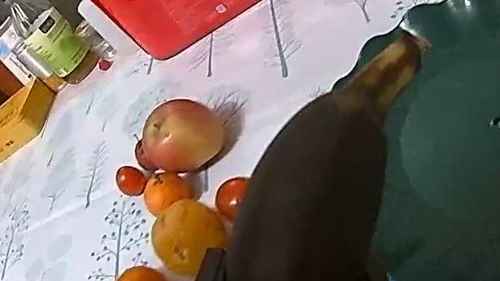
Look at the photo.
In this shot, the vertical image direction of the reddish fruit located at x=184, y=135 with respect to the small red tomato located at x=129, y=179 is up.
Horizontal centring requires the small red tomato located at x=129, y=179 to move toward the right.
